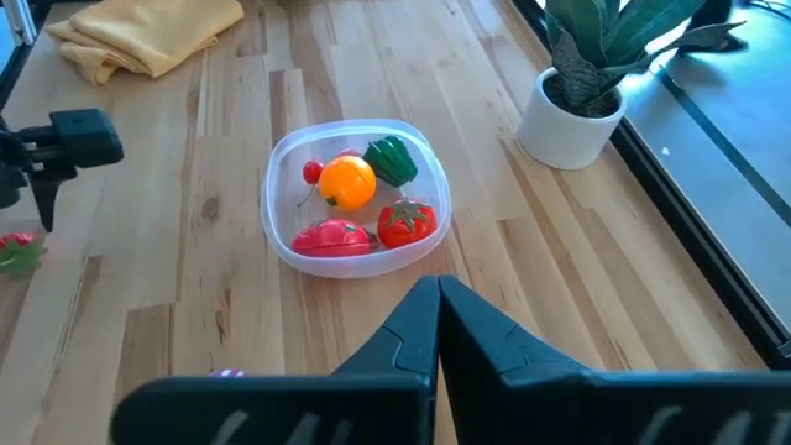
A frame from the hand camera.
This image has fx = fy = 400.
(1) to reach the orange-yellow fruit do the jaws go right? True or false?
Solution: false
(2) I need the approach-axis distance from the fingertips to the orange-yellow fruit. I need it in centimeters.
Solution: 29.0 cm
